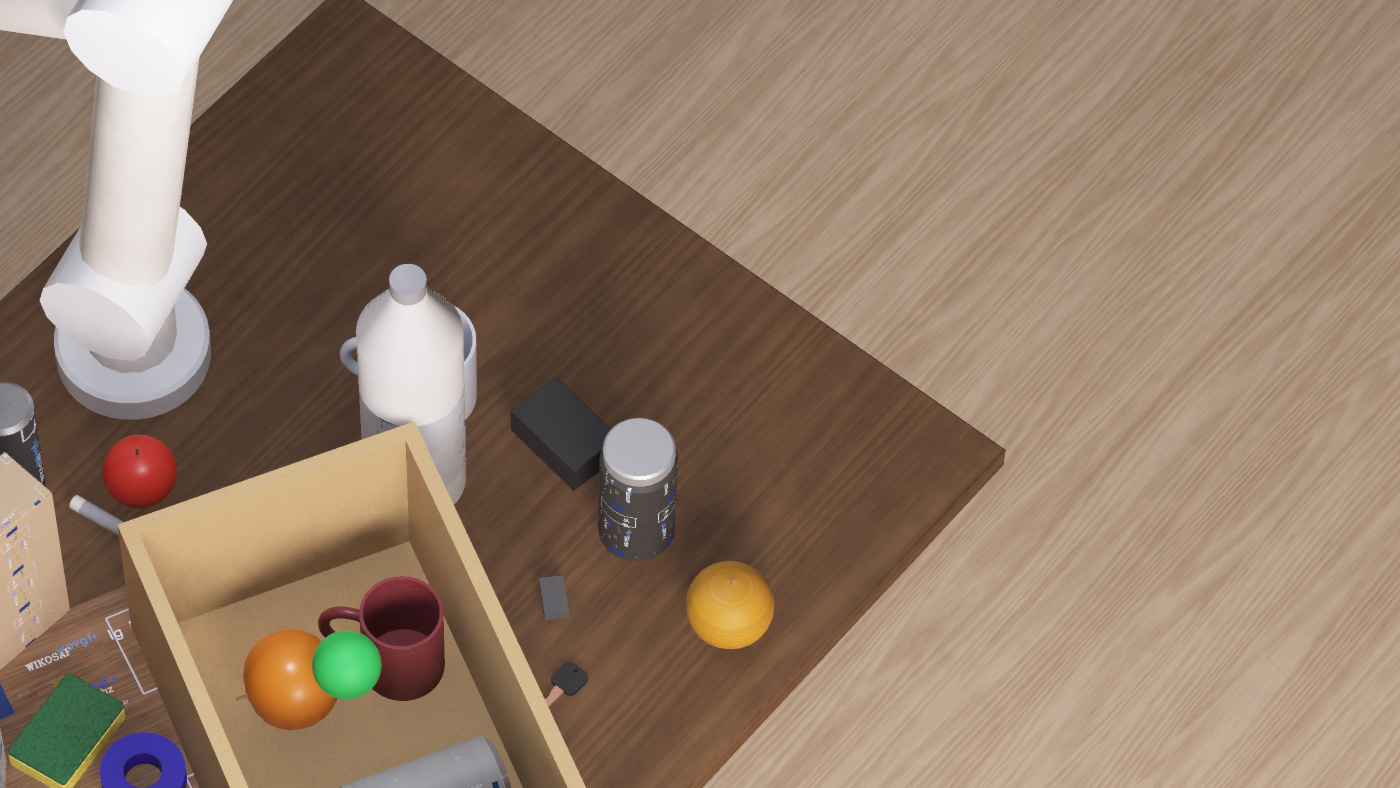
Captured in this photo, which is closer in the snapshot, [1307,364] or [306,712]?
[306,712]

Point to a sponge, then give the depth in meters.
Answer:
[66, 733], 4.252 meters

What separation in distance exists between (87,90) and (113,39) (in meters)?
1.581

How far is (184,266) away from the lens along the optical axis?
435.3 centimetres

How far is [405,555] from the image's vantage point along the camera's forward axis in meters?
4.375

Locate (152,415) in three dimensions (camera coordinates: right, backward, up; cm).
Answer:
(-47.2, -443.8, -1.9)

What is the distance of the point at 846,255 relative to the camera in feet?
17.842

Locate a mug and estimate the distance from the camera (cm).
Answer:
(400,635), 433.0 cm

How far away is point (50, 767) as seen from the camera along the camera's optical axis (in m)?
4.235

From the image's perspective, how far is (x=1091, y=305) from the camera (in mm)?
5414

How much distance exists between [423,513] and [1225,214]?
146.9 cm

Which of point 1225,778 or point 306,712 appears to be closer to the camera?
point 306,712

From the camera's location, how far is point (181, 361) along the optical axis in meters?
4.434

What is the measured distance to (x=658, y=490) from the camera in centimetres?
428.4

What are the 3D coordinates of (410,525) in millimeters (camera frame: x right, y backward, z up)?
(-245, -4352, -111)

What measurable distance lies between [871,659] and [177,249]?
1111 mm

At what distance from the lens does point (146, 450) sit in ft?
14.306

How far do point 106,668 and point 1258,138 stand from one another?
1717 millimetres

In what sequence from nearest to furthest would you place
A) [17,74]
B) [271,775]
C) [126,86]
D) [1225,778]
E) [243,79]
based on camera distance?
1. [126,86]
2. [271,775]
3. [243,79]
4. [1225,778]
5. [17,74]
